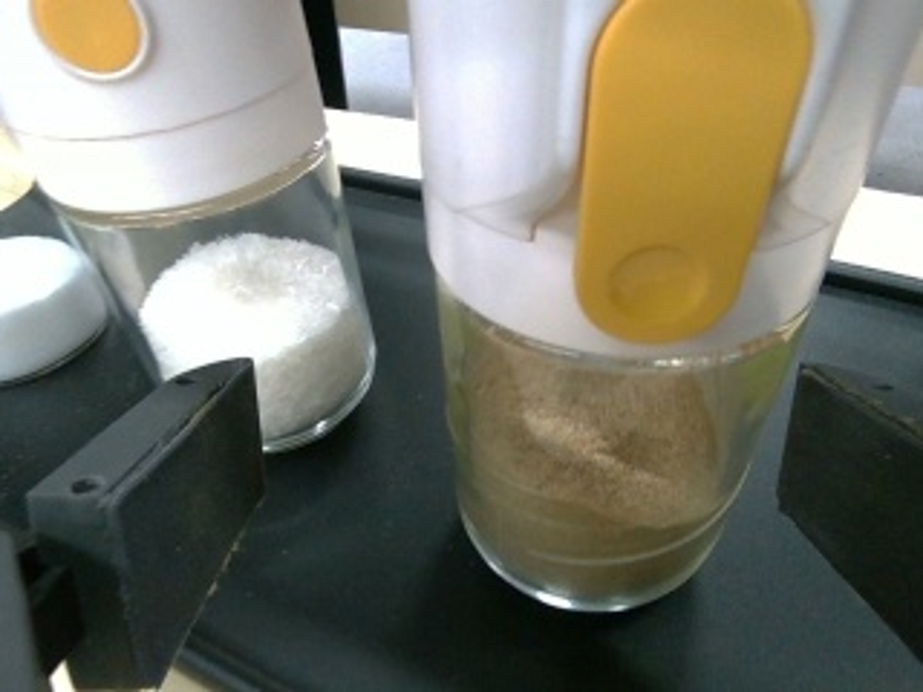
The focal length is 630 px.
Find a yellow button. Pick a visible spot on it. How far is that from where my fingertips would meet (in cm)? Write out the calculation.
Where the fingertips would meet: at (510, 382), depth: about 11.2 cm
Yellow button: at (111, 50), depth: about 9.6 cm
Forward = object depth - fingertip depth = 9.6 - 11.2 = -1.6 cm
Right of the fingertips: about -6.3 cm
Down from the fingertips: about -5.2 cm
Distance = sqrt(forward^2 + right^2 + down^2) = sqrt((-1.6)^2 + (-6.3)^2 + (-5.2)^2) = 8.3 cm
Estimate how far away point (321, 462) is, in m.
0.173
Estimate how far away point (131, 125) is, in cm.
10.4
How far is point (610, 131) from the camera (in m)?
0.050
